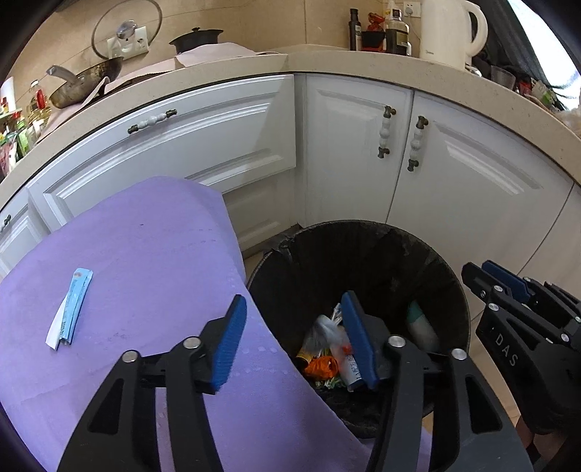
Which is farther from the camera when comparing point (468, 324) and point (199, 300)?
point (468, 324)

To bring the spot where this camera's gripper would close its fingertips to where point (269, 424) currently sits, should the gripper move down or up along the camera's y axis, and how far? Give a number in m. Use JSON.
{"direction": "down", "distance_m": 0.060}

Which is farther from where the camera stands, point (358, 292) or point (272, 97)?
point (272, 97)

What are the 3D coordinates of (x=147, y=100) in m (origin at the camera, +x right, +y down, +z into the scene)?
(-0.338, -0.333, 0.351)

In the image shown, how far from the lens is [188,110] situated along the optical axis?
1.334 ft

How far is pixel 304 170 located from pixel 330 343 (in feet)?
1.897

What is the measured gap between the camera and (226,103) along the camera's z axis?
0.454m

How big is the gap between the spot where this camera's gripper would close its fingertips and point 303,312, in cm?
22.3

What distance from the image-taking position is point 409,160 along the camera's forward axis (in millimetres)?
374

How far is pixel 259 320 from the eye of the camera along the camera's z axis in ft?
0.462

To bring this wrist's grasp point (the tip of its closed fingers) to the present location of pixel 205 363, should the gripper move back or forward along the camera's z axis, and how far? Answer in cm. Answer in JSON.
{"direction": "back", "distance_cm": 6.4}

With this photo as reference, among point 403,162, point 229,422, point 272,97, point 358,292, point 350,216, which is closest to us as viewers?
point 229,422

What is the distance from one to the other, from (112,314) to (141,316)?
0.113 ft

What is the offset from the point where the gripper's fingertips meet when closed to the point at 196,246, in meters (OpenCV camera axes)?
(-0.084, -0.033, 0.052)

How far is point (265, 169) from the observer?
653mm

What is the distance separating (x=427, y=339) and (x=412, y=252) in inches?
5.02

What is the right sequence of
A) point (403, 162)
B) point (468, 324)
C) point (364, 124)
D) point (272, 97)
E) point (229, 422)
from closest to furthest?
point (229, 422) → point (468, 324) → point (403, 162) → point (364, 124) → point (272, 97)

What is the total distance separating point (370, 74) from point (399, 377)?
489 mm

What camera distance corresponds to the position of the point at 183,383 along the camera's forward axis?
5.3cm

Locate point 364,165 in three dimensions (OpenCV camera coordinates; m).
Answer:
(0.177, -0.196, 0.510)

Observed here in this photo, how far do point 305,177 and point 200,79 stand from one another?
1.553 feet

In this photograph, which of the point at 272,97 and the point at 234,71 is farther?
the point at 272,97

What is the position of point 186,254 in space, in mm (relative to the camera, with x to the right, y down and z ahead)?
(-91, 9, 176)

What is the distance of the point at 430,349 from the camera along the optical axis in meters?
0.232

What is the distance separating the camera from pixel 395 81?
30.0cm

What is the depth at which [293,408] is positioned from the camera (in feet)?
0.313

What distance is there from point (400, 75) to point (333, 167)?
1.146 feet
